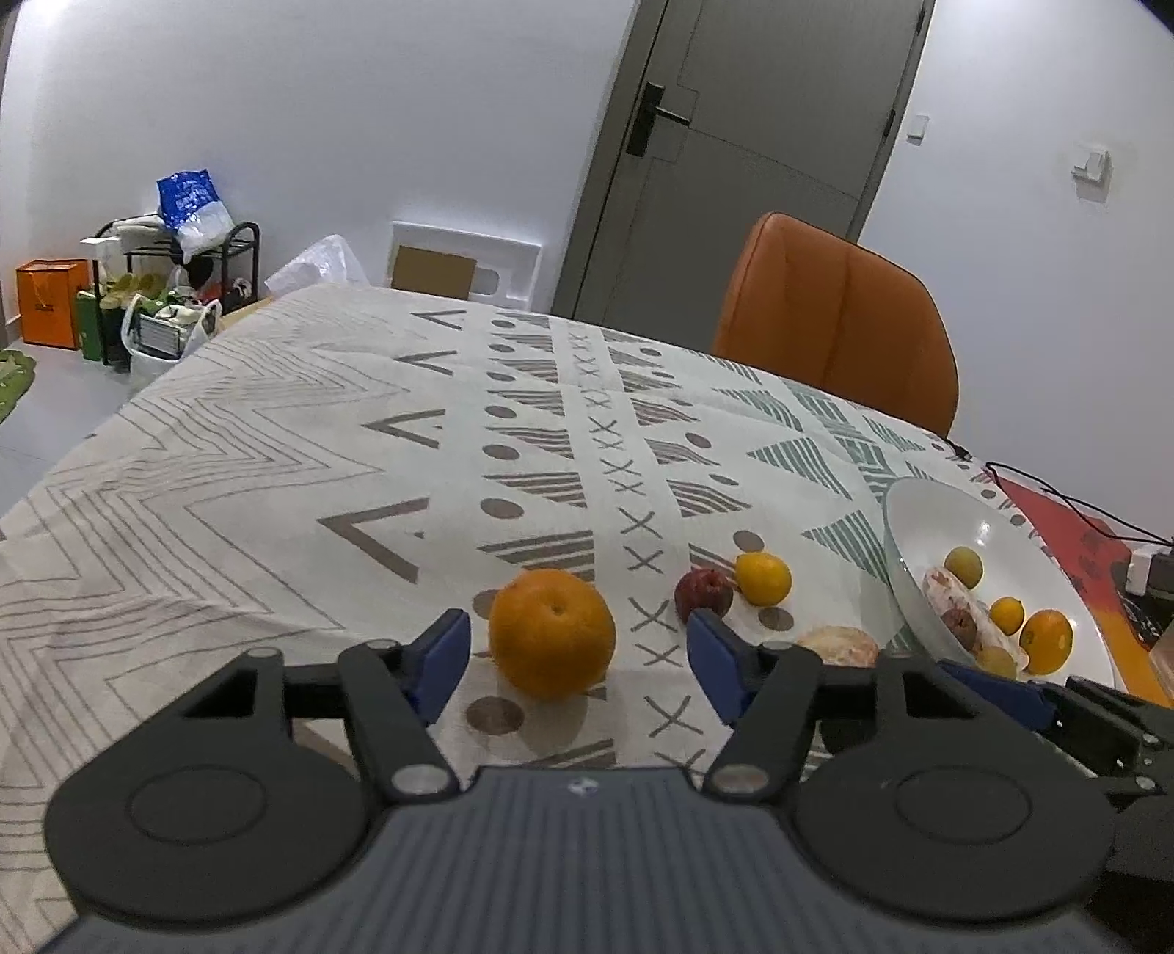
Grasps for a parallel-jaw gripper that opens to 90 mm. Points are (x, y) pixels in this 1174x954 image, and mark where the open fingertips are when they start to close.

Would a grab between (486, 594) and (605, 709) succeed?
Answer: Yes

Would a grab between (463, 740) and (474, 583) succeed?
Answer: No

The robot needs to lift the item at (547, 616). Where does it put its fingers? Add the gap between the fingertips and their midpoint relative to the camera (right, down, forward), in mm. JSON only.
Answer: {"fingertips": [[458, 611], [632, 684]], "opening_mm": 65, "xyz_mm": [-13, 54, 180]}

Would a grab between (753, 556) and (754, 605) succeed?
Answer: Yes

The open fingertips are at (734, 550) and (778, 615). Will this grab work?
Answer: Yes

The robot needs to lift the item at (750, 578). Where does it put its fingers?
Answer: [[721, 551], [798, 613]]

